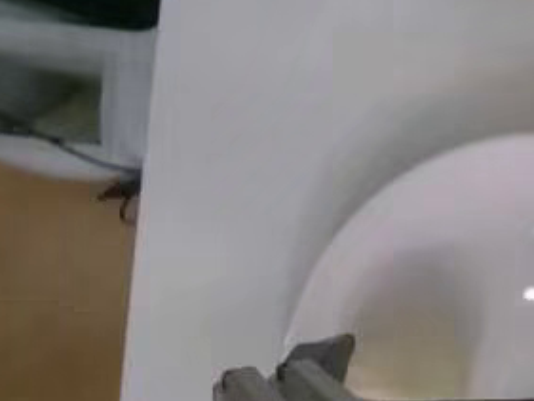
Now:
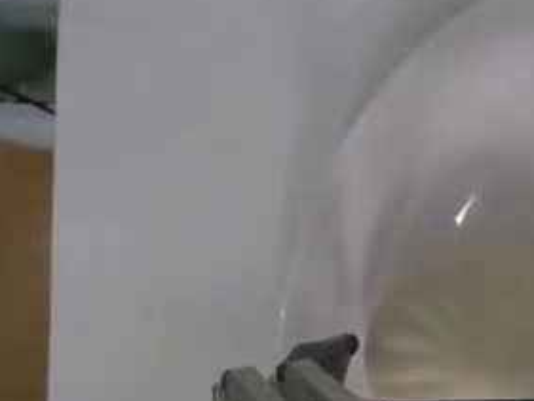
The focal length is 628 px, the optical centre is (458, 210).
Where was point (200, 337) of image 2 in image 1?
[225, 365]
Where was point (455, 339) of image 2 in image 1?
[391, 373]
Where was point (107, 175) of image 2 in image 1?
[168, 256]
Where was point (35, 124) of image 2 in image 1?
[52, 157]
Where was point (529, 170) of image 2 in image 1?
[444, 268]
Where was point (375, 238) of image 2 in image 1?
[344, 308]
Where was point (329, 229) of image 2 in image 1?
[315, 302]
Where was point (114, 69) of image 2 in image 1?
[177, 186]
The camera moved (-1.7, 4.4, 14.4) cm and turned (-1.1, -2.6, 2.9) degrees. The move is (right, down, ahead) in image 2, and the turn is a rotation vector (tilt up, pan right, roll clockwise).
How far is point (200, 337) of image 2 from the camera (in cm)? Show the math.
Same point in image 1: (225, 365)
Lens distortion: small
With the camera's turn undone = (225, 365) rotated by (1.1, 2.6, -2.9) degrees = (266, 361)
Parallax in x = 266 - 200 = 66 px
Pixels from centre = 266 - 458 = -192 px
Depth = (focal length × move right - pixels from centre × move ahead) / parallax = (628 × (-1.7) - (-192) × 14.4) / 66 = (-1067.6 - (-2764.8)) / 66 = 1697.2 / 66 = 25.7 cm
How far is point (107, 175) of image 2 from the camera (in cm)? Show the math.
Same point in image 1: (168, 256)
Lens distortion: small
With the camera's turn undone = (168, 256) rotated by (1.1, 2.6, -2.9) degrees = (205, 257)
Parallax in x = 205 - 107 = 98 px
Pixels from centre = 205 - 458 = -253 px
Depth = (focal length × move right - pixels from centre × move ahead) / parallax = (628 × (-1.7) - (-253) × 14.4) / 98 = (-1067.6 - (-3643.2)) / 98 = 2575.6 / 98 = 26.3 cm
